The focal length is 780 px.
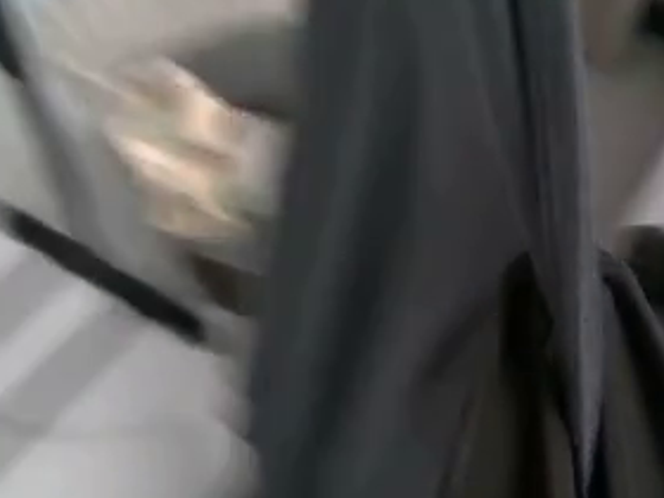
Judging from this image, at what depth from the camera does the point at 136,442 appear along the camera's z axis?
1.111 metres

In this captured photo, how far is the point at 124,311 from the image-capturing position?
121.8cm

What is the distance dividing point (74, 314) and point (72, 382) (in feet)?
0.358

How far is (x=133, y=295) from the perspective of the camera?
3.973 feet

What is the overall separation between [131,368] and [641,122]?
1069 mm

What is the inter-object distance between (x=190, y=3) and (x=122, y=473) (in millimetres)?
623

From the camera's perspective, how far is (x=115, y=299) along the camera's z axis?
1227 millimetres

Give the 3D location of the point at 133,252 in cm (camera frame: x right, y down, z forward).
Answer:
(-29.3, 0.8, 127.1)

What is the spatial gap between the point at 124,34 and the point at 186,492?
0.596 metres

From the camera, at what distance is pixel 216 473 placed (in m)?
1.091

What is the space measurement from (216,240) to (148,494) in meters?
0.353

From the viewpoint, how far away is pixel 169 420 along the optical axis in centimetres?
113.0

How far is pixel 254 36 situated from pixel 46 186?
44.2 cm

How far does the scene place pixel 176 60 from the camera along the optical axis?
1.123 metres

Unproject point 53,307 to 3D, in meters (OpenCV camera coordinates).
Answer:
(-0.392, 0.087, 1.217)

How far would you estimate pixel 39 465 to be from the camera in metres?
1.088

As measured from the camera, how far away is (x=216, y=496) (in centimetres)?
107.1

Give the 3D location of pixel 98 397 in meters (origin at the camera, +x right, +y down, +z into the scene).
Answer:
(-0.314, 0.208, 1.145)
